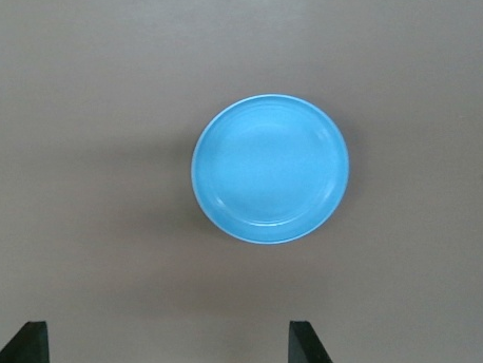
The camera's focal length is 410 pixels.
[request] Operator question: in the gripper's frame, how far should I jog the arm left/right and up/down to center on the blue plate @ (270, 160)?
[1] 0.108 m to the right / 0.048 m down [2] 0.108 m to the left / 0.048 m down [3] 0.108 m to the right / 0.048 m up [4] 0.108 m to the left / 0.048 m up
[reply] [3]
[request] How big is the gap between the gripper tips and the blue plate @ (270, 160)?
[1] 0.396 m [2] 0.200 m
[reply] [1]
